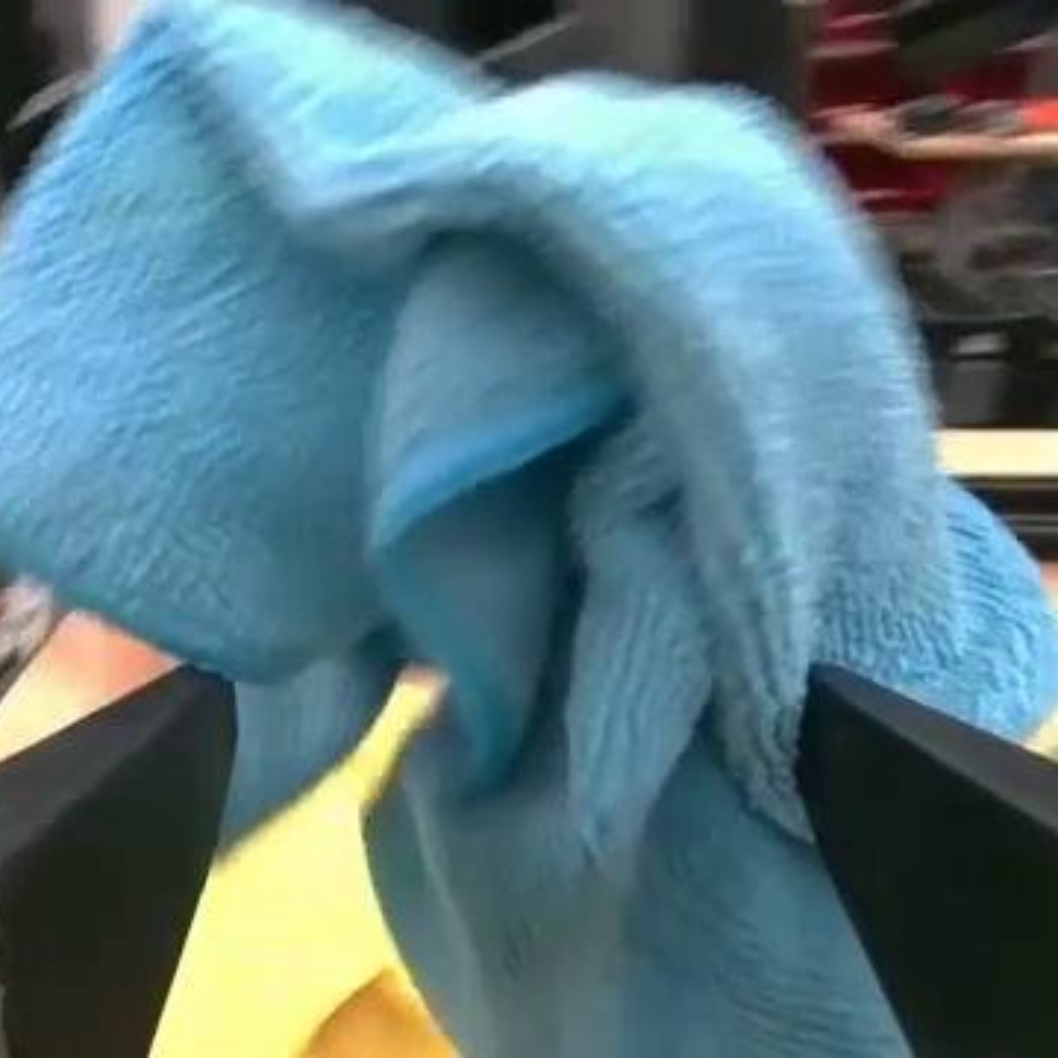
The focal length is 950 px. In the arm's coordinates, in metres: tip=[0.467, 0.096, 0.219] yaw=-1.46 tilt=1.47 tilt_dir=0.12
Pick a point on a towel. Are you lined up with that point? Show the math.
Towel: at (459, 386)
Going straight down, the gripper lands at: (529, 693)
Error right in the picture ≈ -0.004 m
Error up in the picture ≈ -0.002 m
Picture right, in the arm's axes = (cos(yaw), sin(yaw)) = (cos(-1.46), sin(-1.46)) = (0.111, -0.994)
Picture up, in the arm's axes = (-sin(yaw), cos(yaw)) = (0.994, 0.111)
Move = error right · picture right + error up · picture up = -0.004 · (0.111, -0.994) + (-0.002) · (0.994, 0.111) = (-0.002, 0.004) m
Goal = tip + move = (0.467, 0.096) + (-0.002, 0.004) = (0.465, 0.100) m
Length of the move = √((-0.002)² + 0.004²) = 0.004 m
Lined up (within 0.02 m)? 0.004 < 0.02, so yes
